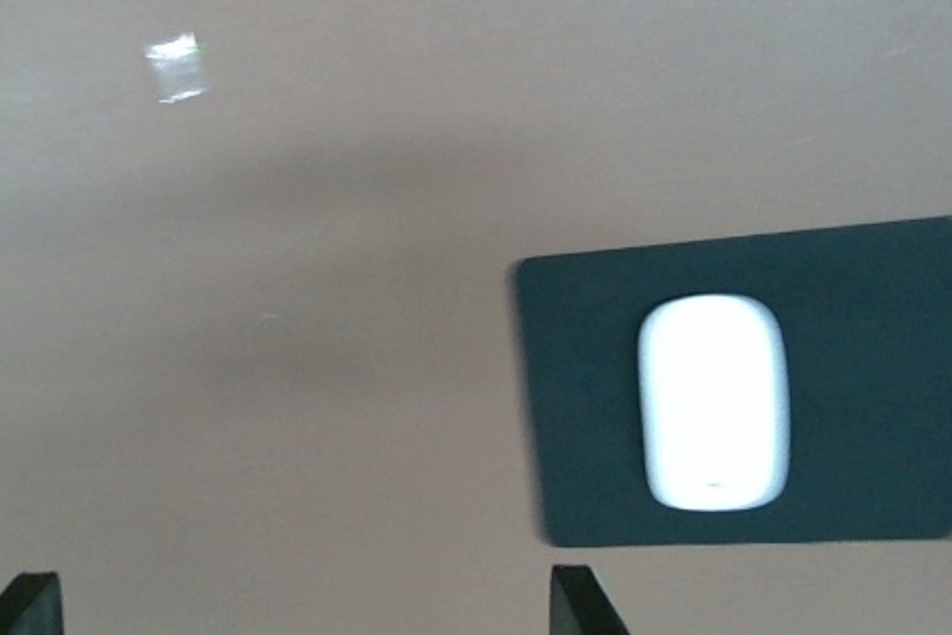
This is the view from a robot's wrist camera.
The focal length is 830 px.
Is the mouse less than 20 inches away from the gripper tips or not?
=> yes
